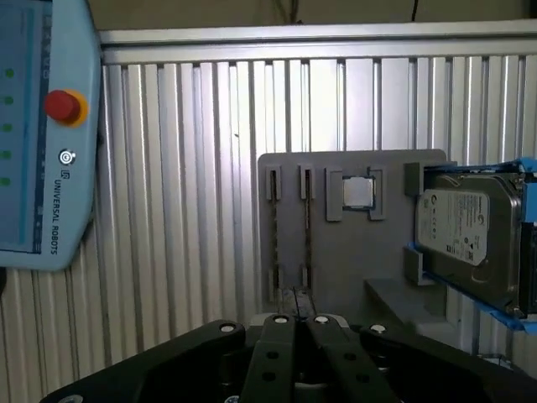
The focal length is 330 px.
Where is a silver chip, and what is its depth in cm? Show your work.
Pixel: (359, 192)
Endpoints: (358, 176), (358, 208)
Span in pixels = 208 − 176 = 32 px
Real span ≈ 3.4 cm
Depth = focal length × real span / span in pixels = 330 × 3.4 / 32 = 35.1 cm
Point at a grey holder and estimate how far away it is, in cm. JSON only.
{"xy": [352, 243], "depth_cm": 36.7}
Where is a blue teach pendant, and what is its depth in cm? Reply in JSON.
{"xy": [41, 135], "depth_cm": 33.5}
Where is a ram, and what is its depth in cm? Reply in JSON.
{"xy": [306, 235], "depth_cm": 36.2}
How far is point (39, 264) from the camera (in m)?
0.34
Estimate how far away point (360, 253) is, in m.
0.37
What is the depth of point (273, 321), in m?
0.12
